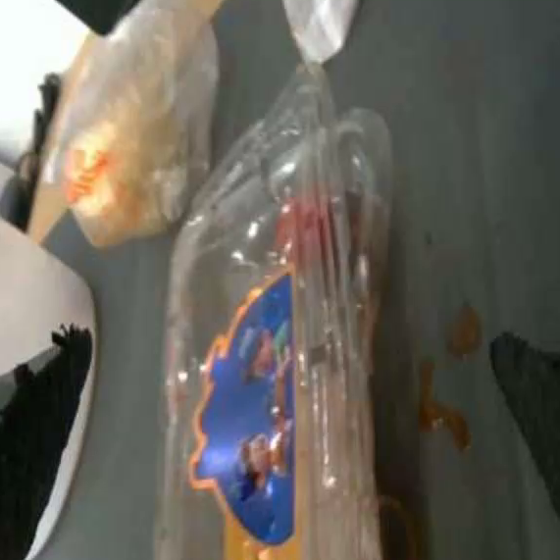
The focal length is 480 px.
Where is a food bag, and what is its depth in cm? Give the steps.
Location: (129, 163)
Edges: (72, 96), (209, 144)
Apparent span = sqrt((209 - 72)**2 + (144 - 96)**2) = 145 px
Real span ~ 7.9 cm
Depth = focal length * real span / apparent span = 480 * 7.9 / 145 = 26.2 cm
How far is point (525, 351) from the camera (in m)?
0.11
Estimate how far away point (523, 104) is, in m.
0.15
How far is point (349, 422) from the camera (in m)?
0.14
